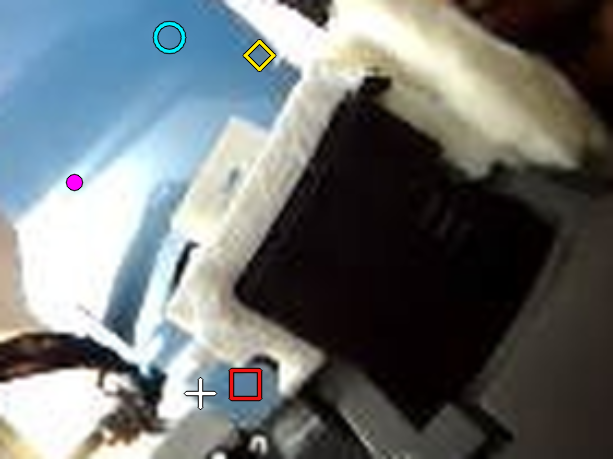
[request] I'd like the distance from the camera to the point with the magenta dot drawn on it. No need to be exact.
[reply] As far as I can tell, the point with the magenta dot drawn on it is 6 inches from the camera.
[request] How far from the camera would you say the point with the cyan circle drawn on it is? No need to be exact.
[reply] The z-distance from the camera to the point with the cyan circle drawn on it is 4 inches.
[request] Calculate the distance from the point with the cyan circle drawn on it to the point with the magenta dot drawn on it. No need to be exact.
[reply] The point with the cyan circle drawn on it and the point with the magenta dot drawn on it are 4 inches apart.
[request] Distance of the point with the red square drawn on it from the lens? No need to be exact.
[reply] Seen from the camera, the point with the red square drawn on it lies at a depth of 8 inches.
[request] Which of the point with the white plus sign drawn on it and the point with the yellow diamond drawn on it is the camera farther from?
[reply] Of the point with the white plus sign drawn on it and the point with the yellow diamond drawn on it, the more distant from the viewpoint is the point with the white plus sign drawn on it.
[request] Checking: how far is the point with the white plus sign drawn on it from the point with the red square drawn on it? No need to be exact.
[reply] The 3D distance between the point with the white plus sign drawn on it and the point with the red square drawn on it comes to 2 inches.
